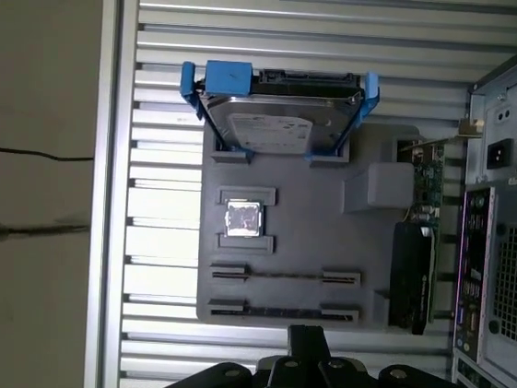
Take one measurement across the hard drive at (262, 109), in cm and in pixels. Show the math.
Physical span: about 11.4 cm
Opposite edges: (190, 103), (364, 118)
Span in pixels = sqrt((364 - 190)^2 + (118 - 103)^2) = 175 px
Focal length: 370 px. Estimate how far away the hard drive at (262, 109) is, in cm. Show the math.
Depth = focal length * physical span / span in pixels = 370 * 11.4 / 175 = 24.1 cm
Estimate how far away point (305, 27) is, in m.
0.37
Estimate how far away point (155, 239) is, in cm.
37.2
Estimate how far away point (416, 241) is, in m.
0.30
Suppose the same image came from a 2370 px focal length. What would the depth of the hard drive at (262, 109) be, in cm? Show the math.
Depth = focal length * physical span / span in pixels = 2370 * 11.4 / 175 = 154.4 cm
